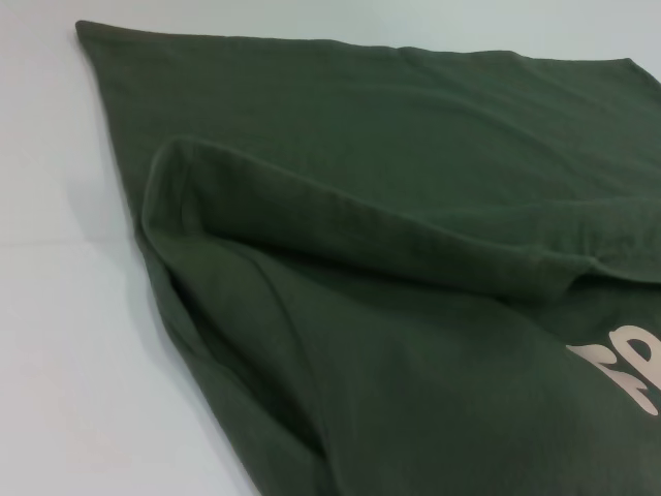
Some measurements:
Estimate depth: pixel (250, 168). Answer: It's roughly 27.0 centimeters from the lens.
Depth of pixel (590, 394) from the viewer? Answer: About 26.4 centimeters from the camera.
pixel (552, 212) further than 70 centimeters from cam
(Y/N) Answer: N.
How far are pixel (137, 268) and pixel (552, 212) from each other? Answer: Approximately 22.9 centimeters.
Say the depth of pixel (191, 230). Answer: It's about 28.4 centimeters away.
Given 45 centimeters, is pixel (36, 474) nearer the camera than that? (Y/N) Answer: Y.
